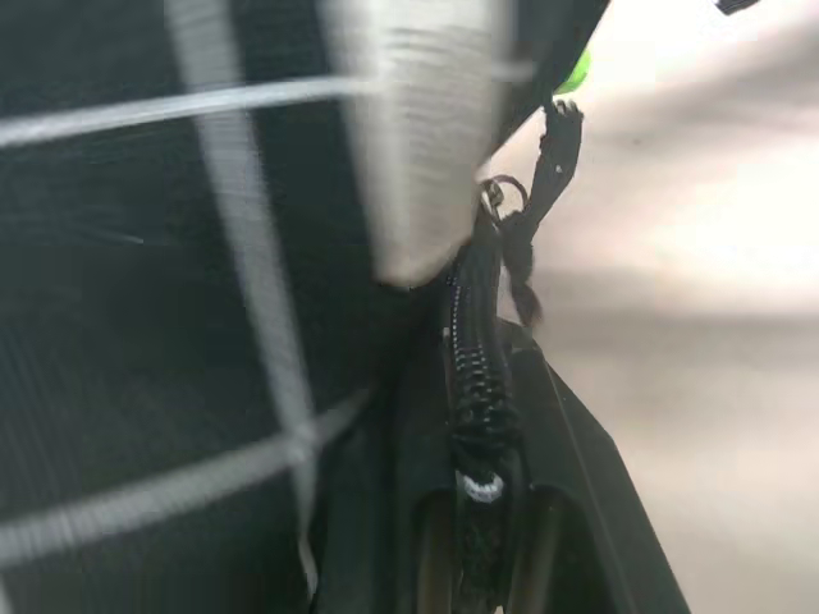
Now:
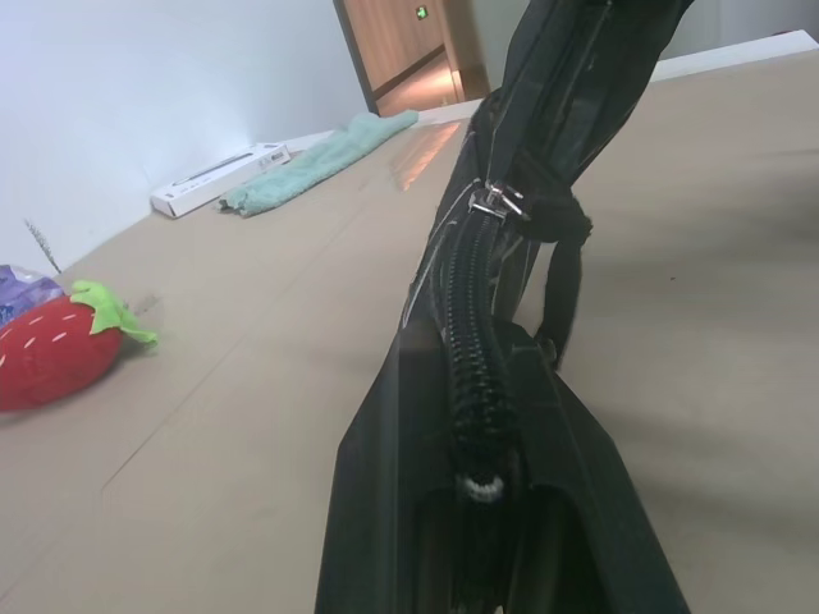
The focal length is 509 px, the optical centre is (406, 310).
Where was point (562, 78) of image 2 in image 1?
moved
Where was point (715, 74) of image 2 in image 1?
out of view
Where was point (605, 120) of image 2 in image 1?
moved
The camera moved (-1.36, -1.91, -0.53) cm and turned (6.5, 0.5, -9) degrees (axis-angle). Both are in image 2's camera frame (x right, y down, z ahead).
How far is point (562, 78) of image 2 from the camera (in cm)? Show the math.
Same point in image 1: it moved, so can't triangulate
Estimated depth ≈ 10.8 cm
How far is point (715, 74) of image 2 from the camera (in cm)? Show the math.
Same point in image 1: out of view, so can't triangulate
Estimated depth ≈ 46.9 cm
